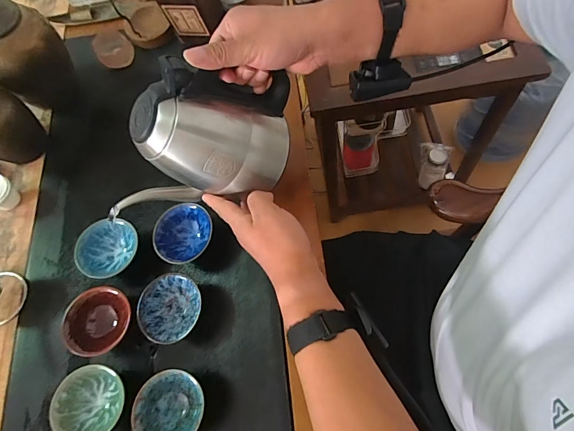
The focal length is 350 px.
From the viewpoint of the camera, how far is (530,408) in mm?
255

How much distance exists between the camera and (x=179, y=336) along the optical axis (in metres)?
0.470

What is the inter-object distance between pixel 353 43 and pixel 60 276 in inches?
20.21

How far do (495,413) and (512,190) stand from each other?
218mm

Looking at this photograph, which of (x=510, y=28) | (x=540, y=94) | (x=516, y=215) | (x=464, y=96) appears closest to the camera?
(x=516, y=215)

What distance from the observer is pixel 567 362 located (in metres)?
0.229

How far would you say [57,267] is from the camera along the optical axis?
0.553 meters

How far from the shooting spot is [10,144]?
1.897 feet

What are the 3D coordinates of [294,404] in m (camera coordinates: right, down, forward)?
(0.010, 0.228, 0.428)

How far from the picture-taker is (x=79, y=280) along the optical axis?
0.537 meters

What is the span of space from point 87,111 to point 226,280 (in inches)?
16.42

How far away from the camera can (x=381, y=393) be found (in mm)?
301

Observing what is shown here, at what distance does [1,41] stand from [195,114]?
0.364 meters

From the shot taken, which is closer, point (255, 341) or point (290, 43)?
point (290, 43)

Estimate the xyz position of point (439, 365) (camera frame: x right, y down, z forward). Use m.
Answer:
(0.194, 0.190, 0.431)

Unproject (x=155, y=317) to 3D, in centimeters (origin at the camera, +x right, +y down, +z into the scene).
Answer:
(-17.1, 13.4, 48.5)

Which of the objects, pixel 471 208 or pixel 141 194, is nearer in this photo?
pixel 141 194

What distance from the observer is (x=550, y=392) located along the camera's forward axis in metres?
0.235

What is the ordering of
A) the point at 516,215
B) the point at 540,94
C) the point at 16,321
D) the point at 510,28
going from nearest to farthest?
the point at 516,215 < the point at 510,28 < the point at 16,321 < the point at 540,94

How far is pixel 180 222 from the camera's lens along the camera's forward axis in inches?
20.89

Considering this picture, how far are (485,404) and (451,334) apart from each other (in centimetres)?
7.8

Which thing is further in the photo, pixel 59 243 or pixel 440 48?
pixel 59 243

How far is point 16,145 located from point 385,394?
633 millimetres
